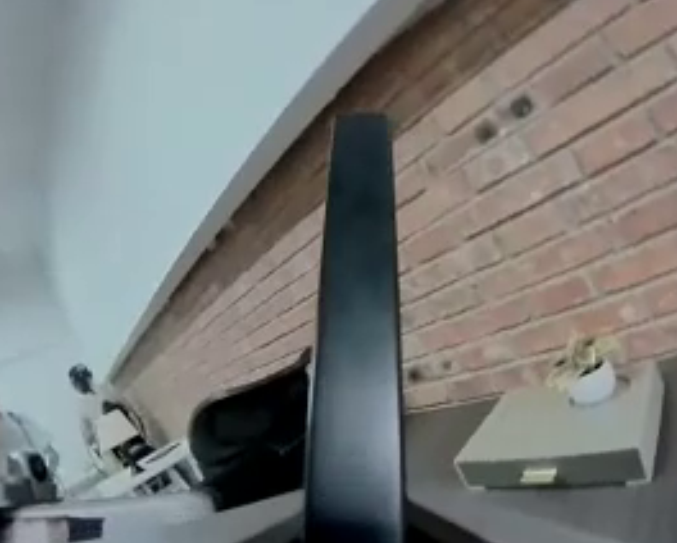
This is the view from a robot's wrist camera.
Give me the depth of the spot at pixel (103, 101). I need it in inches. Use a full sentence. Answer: Seen from the camera, the spot at pixel (103, 101) lies at a depth of 50.9 in.
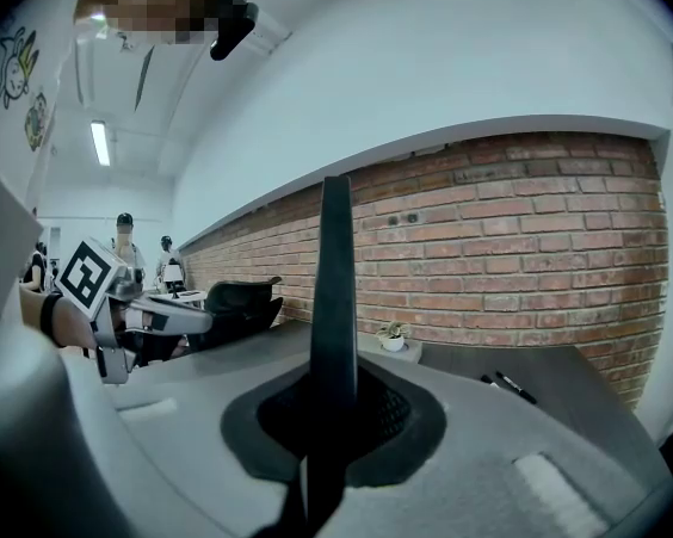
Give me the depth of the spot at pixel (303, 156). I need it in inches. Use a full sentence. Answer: Seen from the camera, the spot at pixel (303, 156) lies at a depth of 26.6 in.
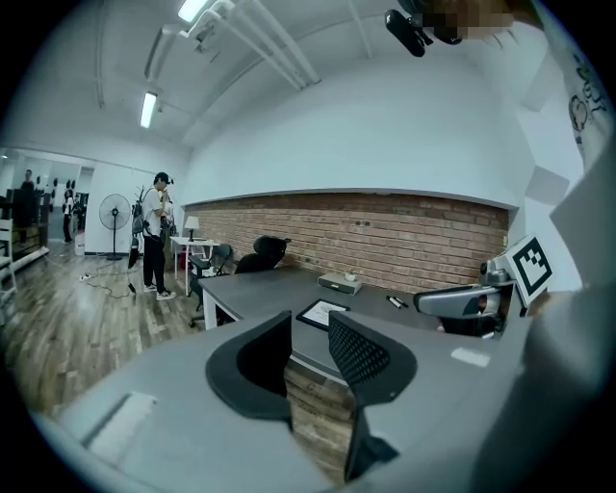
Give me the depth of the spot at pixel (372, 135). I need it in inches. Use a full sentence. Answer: Seen from the camera, the spot at pixel (372, 135) lies at a depth of 33.1 in.
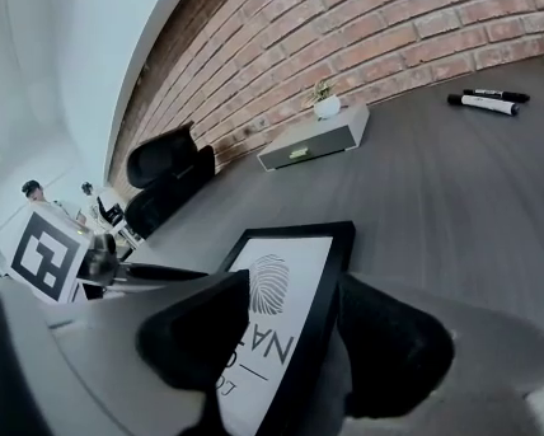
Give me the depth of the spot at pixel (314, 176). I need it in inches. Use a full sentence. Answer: Seen from the camera, the spot at pixel (314, 176) lies at a depth of 12.4 in.
